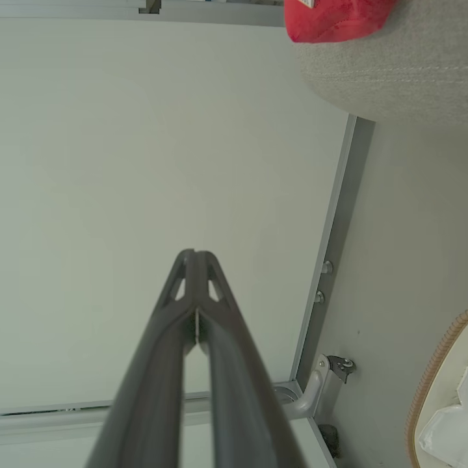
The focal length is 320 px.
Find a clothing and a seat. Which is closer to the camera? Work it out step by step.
Clothing: at (331, 19), depth ~ 19.1 cm
Seat: at (452, 70), depth ~ 16.8 cm
Depths: 16.8 < 19.1
Answer: seat
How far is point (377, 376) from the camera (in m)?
0.737
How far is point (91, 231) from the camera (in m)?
0.726
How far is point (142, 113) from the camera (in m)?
0.621
